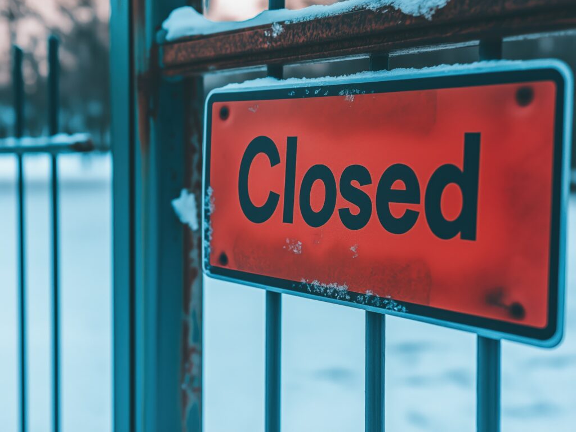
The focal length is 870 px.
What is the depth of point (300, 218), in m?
1.194
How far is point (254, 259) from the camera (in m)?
1.266
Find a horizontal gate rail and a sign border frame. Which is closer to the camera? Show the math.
Horizontal gate rail: pixel (5, 146), depth ≈ 192.0 cm
Sign border frame: pixel (411, 85), depth ≈ 107.4 cm
Comparison: 107.4 < 192.0
Closer: sign border frame
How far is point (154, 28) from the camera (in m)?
1.463
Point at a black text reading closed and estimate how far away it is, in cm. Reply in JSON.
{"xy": [361, 196], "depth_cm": 112.2}
